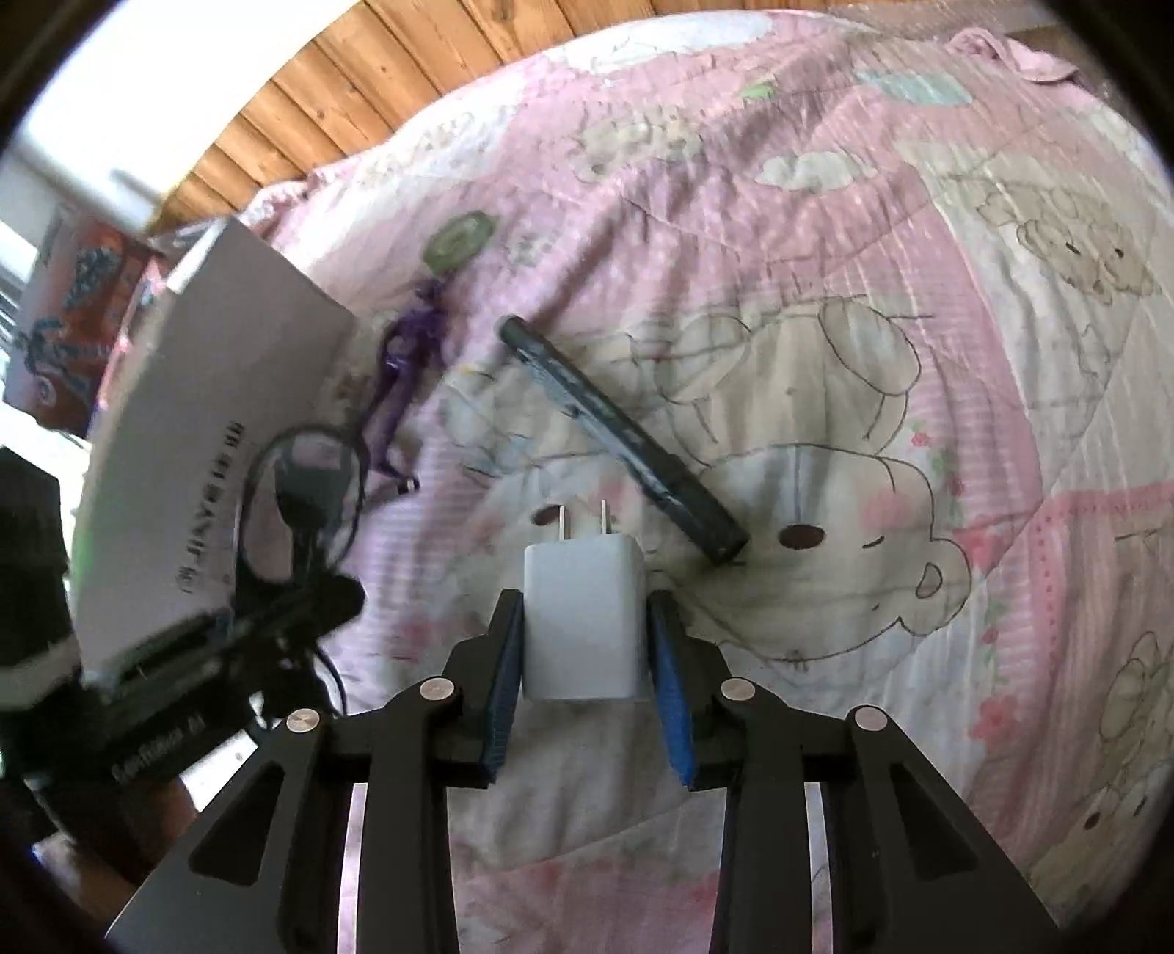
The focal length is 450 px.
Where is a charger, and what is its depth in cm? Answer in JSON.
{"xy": [580, 588], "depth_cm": 11.1}
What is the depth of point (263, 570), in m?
0.138
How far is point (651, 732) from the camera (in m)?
0.121
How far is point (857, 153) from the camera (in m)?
0.159
